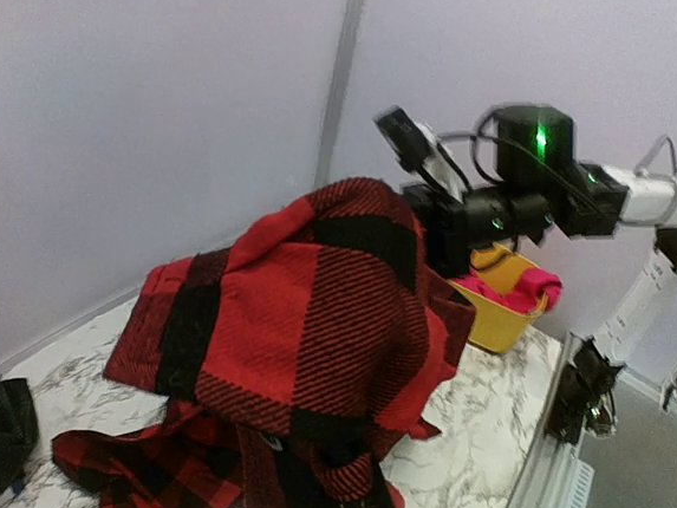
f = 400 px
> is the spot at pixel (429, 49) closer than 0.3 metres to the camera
nope
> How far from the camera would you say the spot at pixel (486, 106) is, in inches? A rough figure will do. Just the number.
29
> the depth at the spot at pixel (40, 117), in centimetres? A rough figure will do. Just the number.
41
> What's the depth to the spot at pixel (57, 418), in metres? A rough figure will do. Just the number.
0.44
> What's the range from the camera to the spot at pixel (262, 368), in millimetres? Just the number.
78
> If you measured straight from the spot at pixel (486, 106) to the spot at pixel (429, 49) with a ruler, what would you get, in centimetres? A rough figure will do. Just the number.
17
